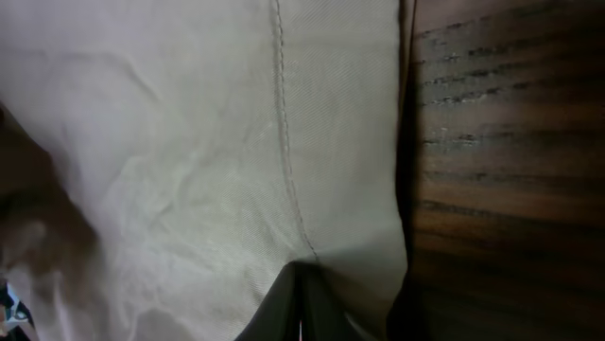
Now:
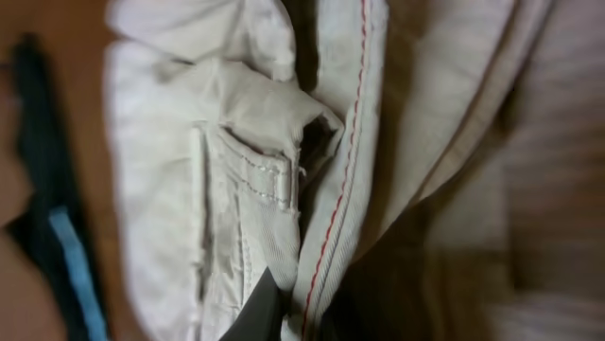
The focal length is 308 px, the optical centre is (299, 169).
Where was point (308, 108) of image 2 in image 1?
out of view
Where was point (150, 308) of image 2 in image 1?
out of view
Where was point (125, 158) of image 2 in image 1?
out of view
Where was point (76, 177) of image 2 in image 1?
out of view
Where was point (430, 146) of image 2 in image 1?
out of view
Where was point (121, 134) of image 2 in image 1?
out of view
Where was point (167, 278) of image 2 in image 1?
out of view
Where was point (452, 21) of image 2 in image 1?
out of view
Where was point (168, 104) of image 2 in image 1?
out of view
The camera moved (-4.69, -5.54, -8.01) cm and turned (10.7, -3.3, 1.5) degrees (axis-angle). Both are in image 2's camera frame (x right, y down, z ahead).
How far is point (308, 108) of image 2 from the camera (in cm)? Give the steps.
Same point in image 1: out of view, so can't triangulate
Depth ≈ 10.9 cm
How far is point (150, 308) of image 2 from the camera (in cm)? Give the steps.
Same point in image 1: out of view, so can't triangulate
Depth ≈ 22.8 cm
